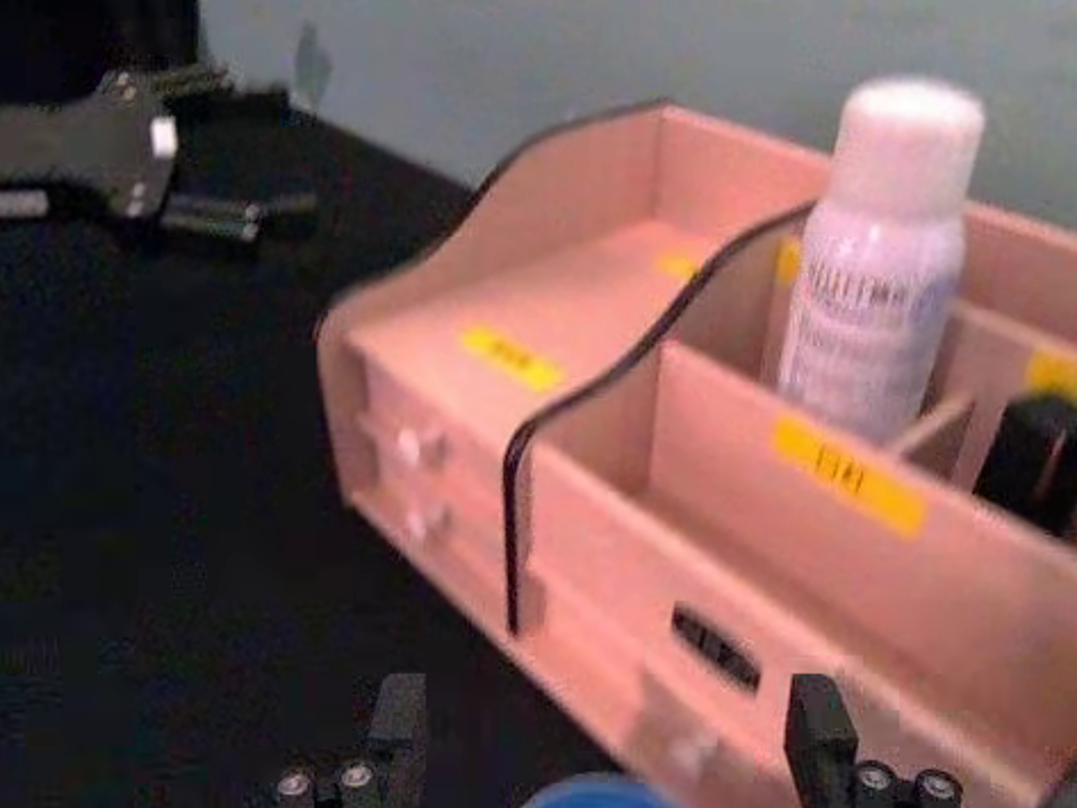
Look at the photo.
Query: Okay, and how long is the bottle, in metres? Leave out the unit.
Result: 0.098
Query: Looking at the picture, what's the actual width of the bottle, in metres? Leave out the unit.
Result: 0.042
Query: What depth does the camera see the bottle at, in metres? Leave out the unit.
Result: 0.236
